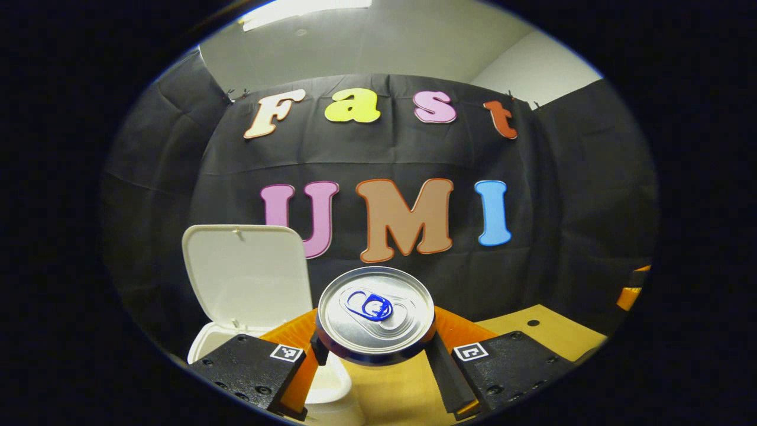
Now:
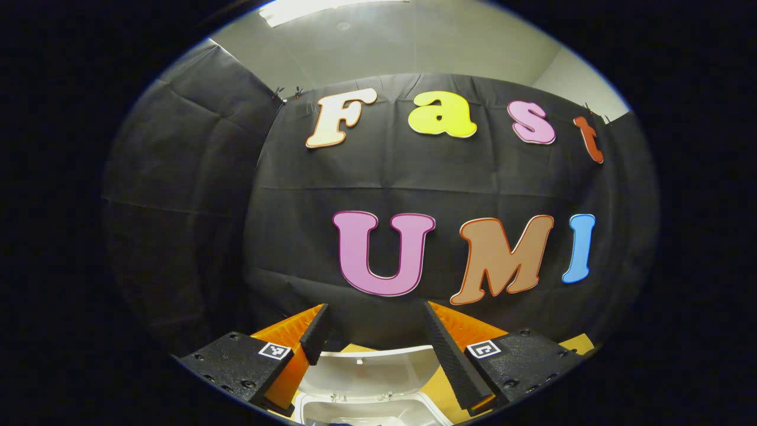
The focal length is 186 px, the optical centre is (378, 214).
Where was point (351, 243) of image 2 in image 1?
[274, 210]
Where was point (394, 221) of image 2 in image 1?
[306, 189]
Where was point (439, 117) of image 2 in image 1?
[349, 108]
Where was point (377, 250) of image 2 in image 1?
[294, 214]
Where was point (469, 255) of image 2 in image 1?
[368, 212]
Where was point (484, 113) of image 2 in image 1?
[390, 103]
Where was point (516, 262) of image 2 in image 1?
[419, 220]
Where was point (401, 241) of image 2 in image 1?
[313, 205]
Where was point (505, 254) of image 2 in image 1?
[405, 212]
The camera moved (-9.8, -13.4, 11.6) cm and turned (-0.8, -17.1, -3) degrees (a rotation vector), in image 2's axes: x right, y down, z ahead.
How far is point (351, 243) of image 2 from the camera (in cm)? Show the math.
In image 1: (274, 210)
Lens distortion: too large to triangulate
Estimated depth ≈ 56.8 cm
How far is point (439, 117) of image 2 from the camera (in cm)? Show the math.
In image 1: (349, 108)
Lens distortion: too large to triangulate
Estimated depth ≈ 52.1 cm
